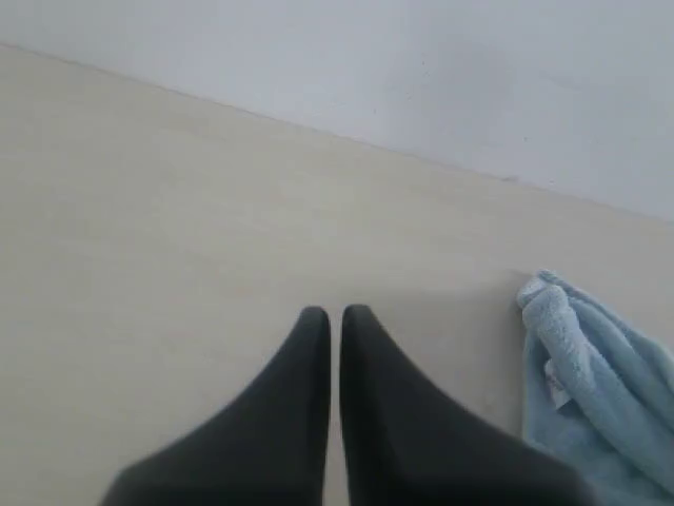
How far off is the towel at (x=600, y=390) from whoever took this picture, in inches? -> 15.1 in
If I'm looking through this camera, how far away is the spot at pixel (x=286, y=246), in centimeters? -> 45.2 cm
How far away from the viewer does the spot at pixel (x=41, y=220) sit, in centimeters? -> 39.4 cm
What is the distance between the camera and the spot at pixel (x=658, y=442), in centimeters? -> 35.6 cm
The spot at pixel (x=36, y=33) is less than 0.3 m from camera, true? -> No
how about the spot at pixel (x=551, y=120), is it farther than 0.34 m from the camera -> Yes
